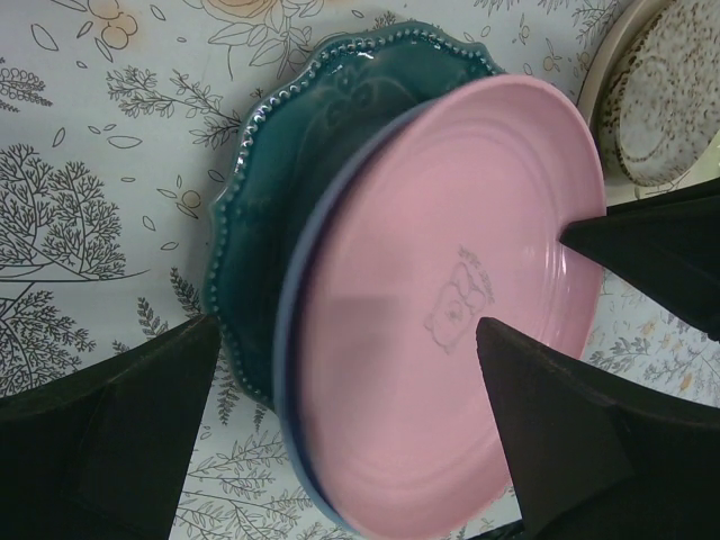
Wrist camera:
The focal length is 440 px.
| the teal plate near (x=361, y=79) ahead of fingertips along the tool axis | 3.8 inches |
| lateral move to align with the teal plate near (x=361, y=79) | Right 0.2 inches |
